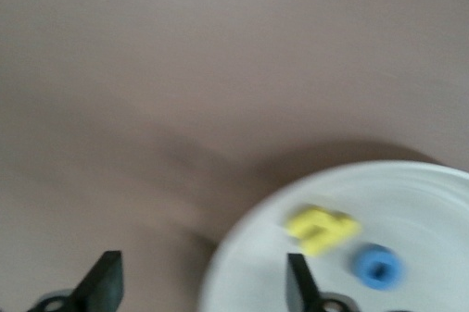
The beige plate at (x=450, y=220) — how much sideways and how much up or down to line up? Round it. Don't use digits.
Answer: five inches right / zero inches up
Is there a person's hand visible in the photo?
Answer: No, there is no person's hand visible.
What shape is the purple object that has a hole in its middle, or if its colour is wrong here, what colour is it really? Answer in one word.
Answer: Blue
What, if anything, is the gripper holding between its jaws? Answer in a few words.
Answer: Nothing, it's empty.
